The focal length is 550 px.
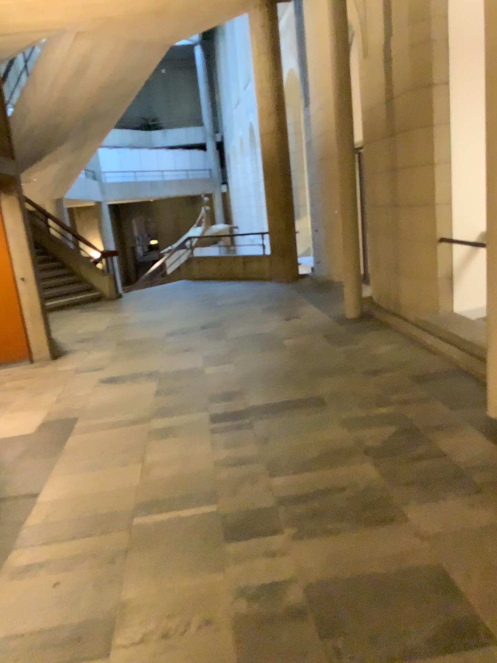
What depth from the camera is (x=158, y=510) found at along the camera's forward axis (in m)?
2.94

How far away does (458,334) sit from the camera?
196 inches

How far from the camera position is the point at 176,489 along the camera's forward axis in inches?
123

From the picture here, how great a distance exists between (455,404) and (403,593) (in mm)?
2045

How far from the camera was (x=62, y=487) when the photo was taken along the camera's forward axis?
3.32 meters

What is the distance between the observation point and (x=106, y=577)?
2.43 metres

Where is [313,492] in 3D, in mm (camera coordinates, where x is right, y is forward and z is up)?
(357, 2953, -909)

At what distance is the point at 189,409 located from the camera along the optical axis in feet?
14.3

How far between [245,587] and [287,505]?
0.64 metres

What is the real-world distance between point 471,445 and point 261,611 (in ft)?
5.84

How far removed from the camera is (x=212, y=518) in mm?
2812

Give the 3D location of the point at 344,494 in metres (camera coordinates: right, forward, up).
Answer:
(0.52, 2.90, -0.91)

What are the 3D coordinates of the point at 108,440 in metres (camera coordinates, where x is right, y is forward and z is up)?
(-1.00, 3.92, -0.83)

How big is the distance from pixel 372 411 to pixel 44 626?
2.53 m

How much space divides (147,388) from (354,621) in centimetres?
326

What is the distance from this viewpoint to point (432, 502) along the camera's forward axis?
2.73 meters

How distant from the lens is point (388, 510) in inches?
107

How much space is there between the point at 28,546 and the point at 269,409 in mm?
1975
